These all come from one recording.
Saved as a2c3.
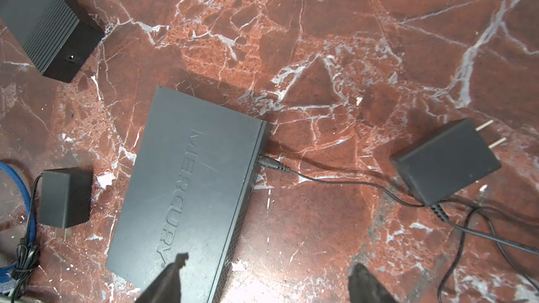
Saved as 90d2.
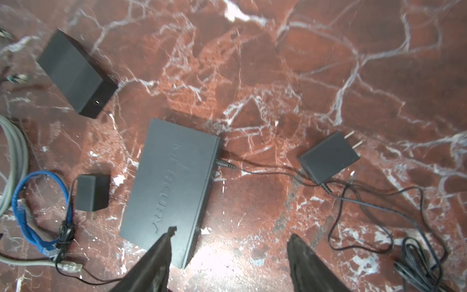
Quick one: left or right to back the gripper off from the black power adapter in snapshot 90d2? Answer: Left
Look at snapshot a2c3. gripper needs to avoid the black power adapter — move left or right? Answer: Left
